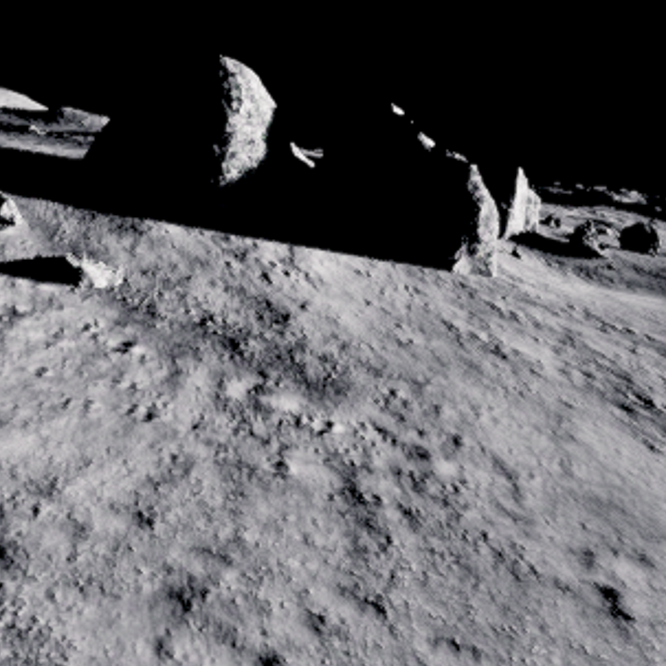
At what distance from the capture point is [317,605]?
1021 centimetres

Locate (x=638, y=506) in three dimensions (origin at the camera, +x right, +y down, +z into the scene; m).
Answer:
(6.96, 3.94, 14.87)

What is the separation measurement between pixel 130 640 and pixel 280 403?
9147 millimetres

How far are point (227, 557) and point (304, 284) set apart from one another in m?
18.4

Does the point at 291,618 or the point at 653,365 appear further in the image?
the point at 653,365

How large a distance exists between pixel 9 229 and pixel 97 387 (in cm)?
1118

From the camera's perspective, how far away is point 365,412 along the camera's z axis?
1814 cm

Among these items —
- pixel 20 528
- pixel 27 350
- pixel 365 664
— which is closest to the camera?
pixel 365 664

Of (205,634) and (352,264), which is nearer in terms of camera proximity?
(205,634)

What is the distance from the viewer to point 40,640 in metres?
8.82

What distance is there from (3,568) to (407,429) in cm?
982

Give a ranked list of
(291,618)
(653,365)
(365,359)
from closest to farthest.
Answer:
(291,618) → (365,359) → (653,365)

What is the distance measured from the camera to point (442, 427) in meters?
17.9

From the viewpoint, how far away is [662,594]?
11.5 meters

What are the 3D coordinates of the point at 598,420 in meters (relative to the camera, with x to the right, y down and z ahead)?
(7.95, 2.63, 19.95)

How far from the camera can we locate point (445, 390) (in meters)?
20.6

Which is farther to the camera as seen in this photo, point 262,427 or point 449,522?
point 262,427

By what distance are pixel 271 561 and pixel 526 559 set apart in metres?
4.69

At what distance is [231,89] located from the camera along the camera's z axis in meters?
32.0

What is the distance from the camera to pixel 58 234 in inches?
1037

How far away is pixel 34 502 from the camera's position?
11.8m

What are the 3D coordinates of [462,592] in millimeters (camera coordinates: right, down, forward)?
(2151, 4302, 10995)

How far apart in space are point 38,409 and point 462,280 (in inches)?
992
